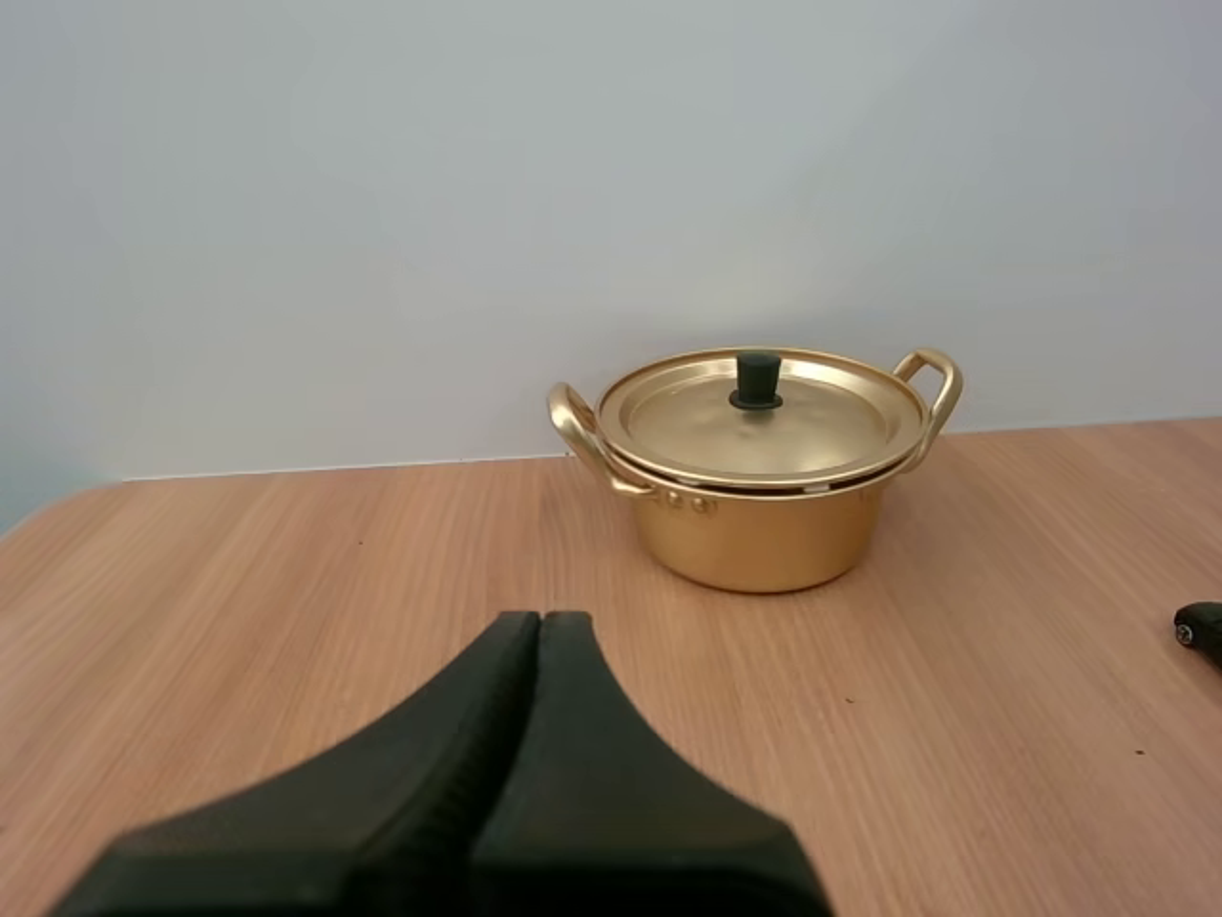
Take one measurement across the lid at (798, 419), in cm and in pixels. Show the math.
Actual span ~ 16.4 cm
Opposite edges: (600, 419), (927, 419)
Apparent span = 927 - 600 = 327 px
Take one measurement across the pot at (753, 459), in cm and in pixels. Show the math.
Actual span ~ 12.2 cm
Opposite edges: (755, 350), (755, 591)
Apparent span = 591 - 350 = 241 px
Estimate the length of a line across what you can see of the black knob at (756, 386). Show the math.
Actual span ~ 2.9 cm
Opposite edges: (756, 352), (756, 409)
Apparent span = 409 - 352 = 57 px
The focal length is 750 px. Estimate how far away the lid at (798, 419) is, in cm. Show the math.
Distance = focal length * actual span / apparent span = 750 * 16.4 / 327 = 37.6 cm
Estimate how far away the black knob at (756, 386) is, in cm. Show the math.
Distance = focal length * actual span / apparent span = 750 * 2.9 / 57 = 38.2 cm
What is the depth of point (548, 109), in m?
0.41
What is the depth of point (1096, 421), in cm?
52.1
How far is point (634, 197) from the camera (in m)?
0.44
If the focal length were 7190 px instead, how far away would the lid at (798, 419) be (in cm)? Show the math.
Distance = focal length * actual span / apparent span = 7190 * 16.4 / 327 = 360.6 cm
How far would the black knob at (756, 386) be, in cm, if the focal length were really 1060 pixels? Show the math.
Distance = focal length * actual span / apparent span = 1060 * 2.9 / 57 = 53.9 cm
